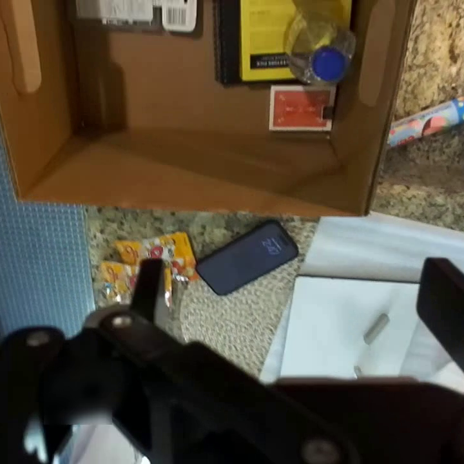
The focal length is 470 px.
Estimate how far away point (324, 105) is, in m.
0.67
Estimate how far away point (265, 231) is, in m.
0.68
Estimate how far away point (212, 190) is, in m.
0.55
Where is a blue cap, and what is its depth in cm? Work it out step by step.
Position in the image: (330, 62)
Opposite edges: (312, 58), (346, 70)
Apparent span = √((346 − 312)² + (70 − 58)²) = 36 px
True span ≈ 3.5 cm
Depth = focal length × true span / apparent span = 470 × 3.5 / 36 = 45.7 cm
